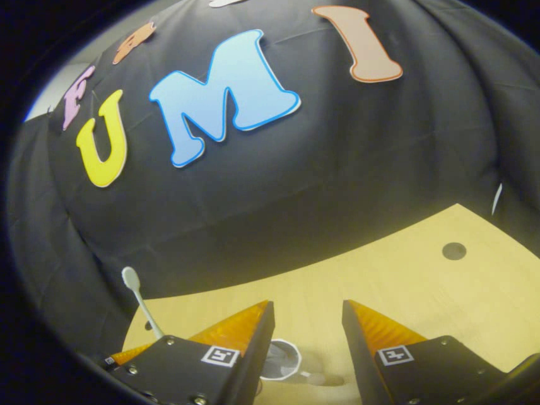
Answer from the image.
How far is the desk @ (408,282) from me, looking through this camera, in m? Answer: Roughly 0.274 m.
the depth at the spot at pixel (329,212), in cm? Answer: Roughly 46.2 cm.
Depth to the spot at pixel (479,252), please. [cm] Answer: Roughly 22.1 cm.
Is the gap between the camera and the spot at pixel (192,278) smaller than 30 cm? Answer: No.
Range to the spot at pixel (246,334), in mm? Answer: Roughly 91 mm.
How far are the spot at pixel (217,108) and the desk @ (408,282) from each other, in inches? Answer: Roughly 22.4 in.
